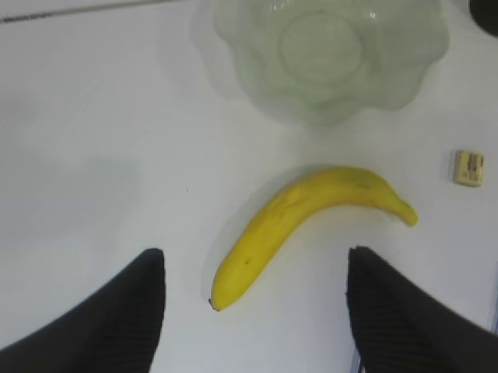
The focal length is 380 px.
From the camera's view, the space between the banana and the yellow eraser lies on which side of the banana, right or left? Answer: Right
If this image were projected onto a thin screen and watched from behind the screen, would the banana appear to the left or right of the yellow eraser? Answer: Right
